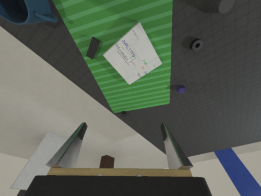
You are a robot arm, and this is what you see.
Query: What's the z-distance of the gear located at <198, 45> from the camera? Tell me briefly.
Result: 35 centimetres.
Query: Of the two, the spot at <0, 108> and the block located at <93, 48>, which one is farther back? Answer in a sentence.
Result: The spot at <0, 108> lies farther out.
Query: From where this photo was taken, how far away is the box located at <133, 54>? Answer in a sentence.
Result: The camera is 35 centimetres from the box located at <133, 54>.
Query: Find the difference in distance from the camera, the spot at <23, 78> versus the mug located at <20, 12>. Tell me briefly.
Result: Estimated 93 centimetres.
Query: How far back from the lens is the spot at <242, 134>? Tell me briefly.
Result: Estimated at 80 centimetres.
